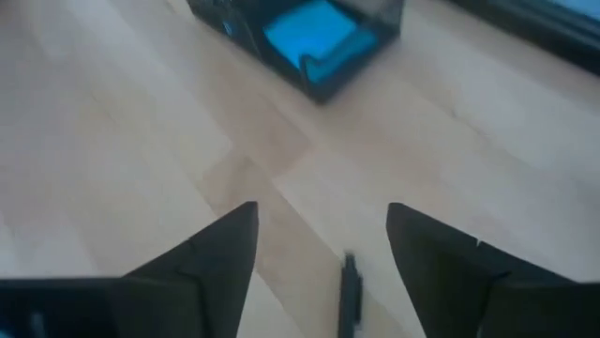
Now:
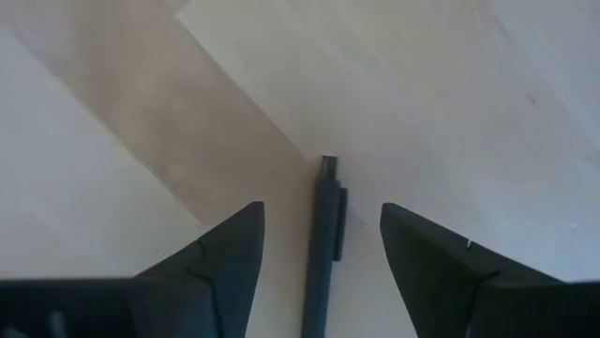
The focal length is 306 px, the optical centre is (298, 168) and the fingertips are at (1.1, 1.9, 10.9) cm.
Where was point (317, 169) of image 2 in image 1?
[343, 263]
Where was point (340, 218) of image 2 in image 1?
[359, 290]
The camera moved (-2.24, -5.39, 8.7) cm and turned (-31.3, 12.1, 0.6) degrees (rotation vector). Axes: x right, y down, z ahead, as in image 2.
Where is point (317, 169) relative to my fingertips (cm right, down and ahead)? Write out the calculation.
Same point in image 1: (343, 263)
Lens distortion: small
Corrected for the turn = (343, 263) rotated by (31.3, -12.1, -0.6) degrees = (276, 91)
Parallax in y = 91 - 169 = -78 px
Pixels from centre = 91 - 168 = -77 px
Depth = (focal length × move down - pixels from centre × move ahead) / parallax = (306 × (-5.39) - (-77) × 8.7) / (-78) = (-1649.34 - (-669.9)) / (-78) = -979.44 / (-78) = 12.6 cm
Right of the camera = (x - centre x) × depth / focal length = (317 - 298) × 12.6 / 306 = 0.8 cm
Down from the camera = (y - centre y) × depth / focal length = (169 - 168) × 12.6 / 306 = 0.0 cm
Offset = (right, down, depth) - fingertips = (0.8, 0.0, 12.6) - (1.1, 1.9, 10.9) = (-0.3, -1.9, 1.7) cm
Would the fingertips close on that exact spot? no
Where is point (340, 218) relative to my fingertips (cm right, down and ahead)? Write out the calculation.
Same point in image 1: (359, 290)
Lens distortion: small
Corrected for the turn = (359, 290) rotated by (31.3, -12.1, -0.6) degrees = (291, 115)
Parallax in y = 115 - 218 = -103 px
Pixels from centre = 115 - 168 = -53 px
Depth = (focal length × move down - pixels from centre × move ahead) / parallax = (306 × (-5.39) - (-53) × 8.7) / (-103) = (-1649.34 - (-461.1)) / (-103) = -1188.24 / (-103) = 11.5 cm
Right of the camera = (x - centre x) × depth / focal length = (340 - 298) × 11.5 / 306 = 1.6 cm
Down from the camera = (y - centre y) × depth / focal length = (218 - 168) × 11.5 / 306 = 1.9 cm
Offset = (right, down, depth) - fingertips = (1.6, 1.9, 11.5) - (1.1, 1.9, 10.9) = (0.5, 0.0, 0.6) cm
Would the fingertips close on that exact spot? maybe
